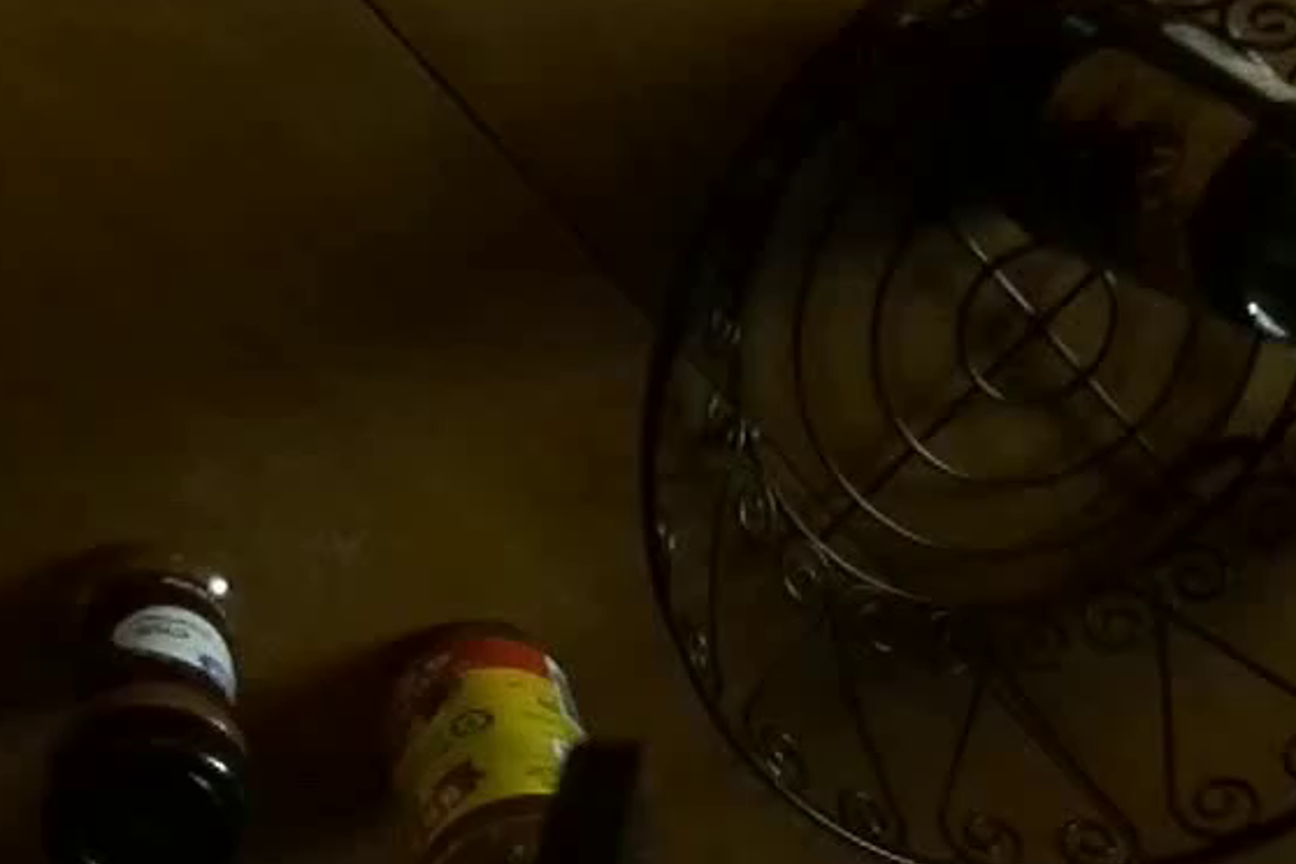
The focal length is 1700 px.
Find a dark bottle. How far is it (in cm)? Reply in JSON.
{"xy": [149, 765], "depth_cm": 42.4}
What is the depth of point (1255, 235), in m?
0.38
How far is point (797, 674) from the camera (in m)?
0.59
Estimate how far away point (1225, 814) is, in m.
0.66
